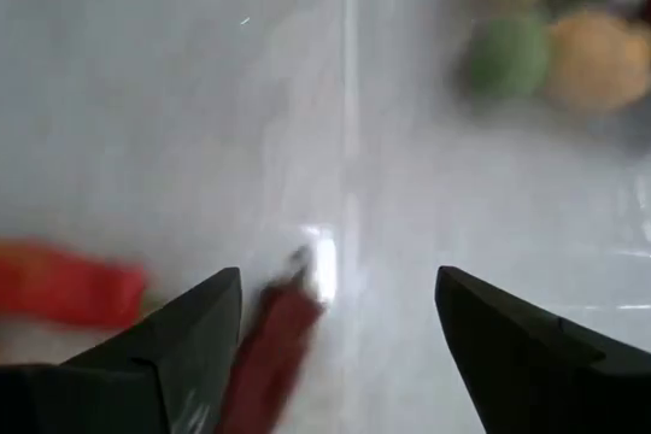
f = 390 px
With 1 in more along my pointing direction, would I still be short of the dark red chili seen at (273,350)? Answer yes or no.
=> Yes
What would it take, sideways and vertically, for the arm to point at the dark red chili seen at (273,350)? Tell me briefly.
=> Approximately 1.0 in to the left and 2.7 in down.
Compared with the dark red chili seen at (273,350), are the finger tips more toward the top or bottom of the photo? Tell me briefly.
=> The finger tips are nearer the top of the photo than the dark red chili seen at (273,350).
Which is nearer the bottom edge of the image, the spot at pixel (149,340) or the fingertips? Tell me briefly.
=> The spot at pixel (149,340) is nearer the bottom of the image than the fingertips.
